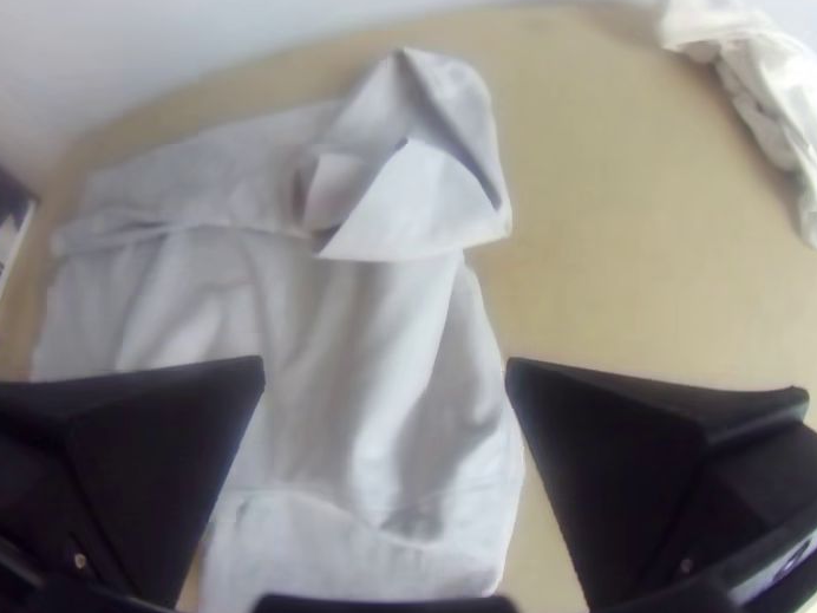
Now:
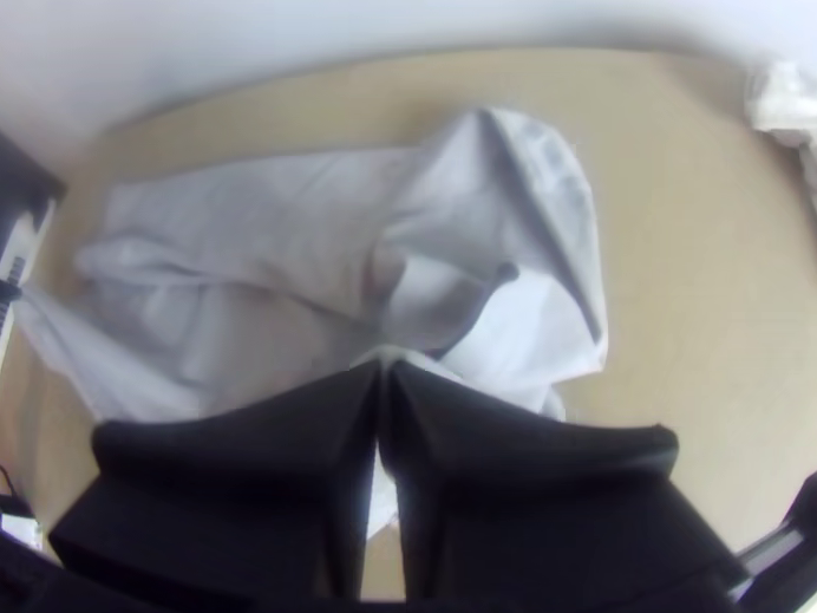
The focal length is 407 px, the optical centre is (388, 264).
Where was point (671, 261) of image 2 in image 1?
[583, 158]
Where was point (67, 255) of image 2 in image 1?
[44, 245]
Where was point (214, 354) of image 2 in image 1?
[168, 289]
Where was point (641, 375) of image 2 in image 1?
[561, 255]
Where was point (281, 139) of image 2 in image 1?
[236, 112]
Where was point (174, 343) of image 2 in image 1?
[134, 289]
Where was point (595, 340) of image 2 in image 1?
[496, 207]
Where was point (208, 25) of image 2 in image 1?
[175, 27]
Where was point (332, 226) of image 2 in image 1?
[272, 164]
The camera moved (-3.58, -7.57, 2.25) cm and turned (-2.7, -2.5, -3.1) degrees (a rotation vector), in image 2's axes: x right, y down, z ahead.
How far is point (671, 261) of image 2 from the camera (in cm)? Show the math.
In image 1: (583, 158)
Lens distortion: too large to triangulate
Estimated depth ≈ 22.1 cm
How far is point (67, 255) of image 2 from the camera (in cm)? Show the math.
In image 1: (44, 245)
Lens distortion: too large to triangulate
Estimated depth ≈ 49.4 cm
